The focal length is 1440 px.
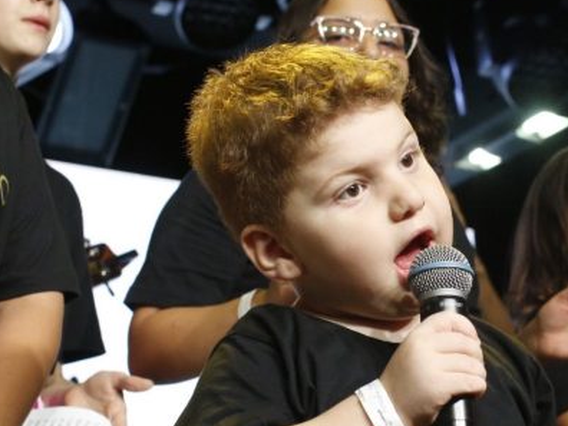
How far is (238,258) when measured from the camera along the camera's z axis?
2372 millimetres

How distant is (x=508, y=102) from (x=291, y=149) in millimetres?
3711

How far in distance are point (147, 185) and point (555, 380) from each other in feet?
5.77

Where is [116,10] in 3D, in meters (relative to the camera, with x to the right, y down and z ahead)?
(-0.61, -0.74, 5.34)

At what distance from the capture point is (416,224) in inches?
60.7

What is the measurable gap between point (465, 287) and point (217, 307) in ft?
2.75

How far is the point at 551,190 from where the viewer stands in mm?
3135

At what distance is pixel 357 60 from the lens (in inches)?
66.3

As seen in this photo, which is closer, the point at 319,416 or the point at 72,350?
the point at 319,416

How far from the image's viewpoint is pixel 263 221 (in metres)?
1.65

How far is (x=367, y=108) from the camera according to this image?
5.32 feet

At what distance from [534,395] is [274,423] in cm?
37

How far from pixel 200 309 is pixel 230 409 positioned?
2.48ft

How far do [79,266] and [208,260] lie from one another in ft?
0.85

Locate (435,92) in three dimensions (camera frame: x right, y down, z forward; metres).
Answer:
(0.27, -0.22, 2.55)

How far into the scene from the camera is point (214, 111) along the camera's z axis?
1.72 metres

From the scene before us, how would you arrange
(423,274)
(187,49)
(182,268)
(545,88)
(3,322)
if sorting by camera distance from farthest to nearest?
(187,49) → (545,88) → (182,268) → (3,322) → (423,274)

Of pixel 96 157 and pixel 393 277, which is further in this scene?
pixel 96 157

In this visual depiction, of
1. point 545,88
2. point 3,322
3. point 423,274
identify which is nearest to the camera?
point 423,274

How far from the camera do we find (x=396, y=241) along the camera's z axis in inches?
60.8

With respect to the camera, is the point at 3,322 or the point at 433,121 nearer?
the point at 3,322

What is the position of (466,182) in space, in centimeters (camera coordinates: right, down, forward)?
(79, -13, 621)

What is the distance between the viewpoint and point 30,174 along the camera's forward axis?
1.98 meters
